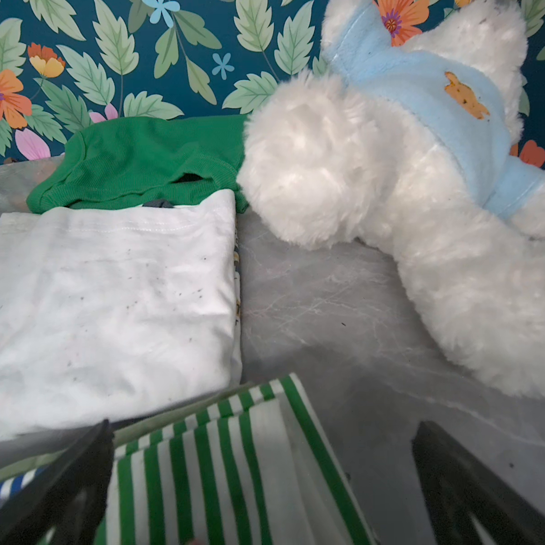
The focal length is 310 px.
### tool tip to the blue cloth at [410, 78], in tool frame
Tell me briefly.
Looks like 96 mm right, 101 mm up and 155 mm forward.

